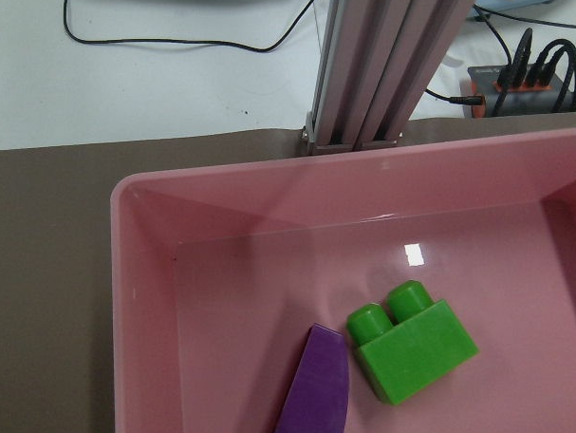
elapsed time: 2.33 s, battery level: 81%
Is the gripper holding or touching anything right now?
I can't clearly see a gripper in this view, and nothing appears to be held.
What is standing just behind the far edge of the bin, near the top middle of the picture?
A grooved metal post
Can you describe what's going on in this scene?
A pink plastic bin sits on a brown surface, with a green two-stud toy block and a smooth purple piece inside it. Behind it are a grooved metal post, a white surface, and a dark device with several black cables plugged in.
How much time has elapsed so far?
The elapsed time is 2.33 s.
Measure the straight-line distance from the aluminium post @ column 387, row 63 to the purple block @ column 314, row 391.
192 millimetres
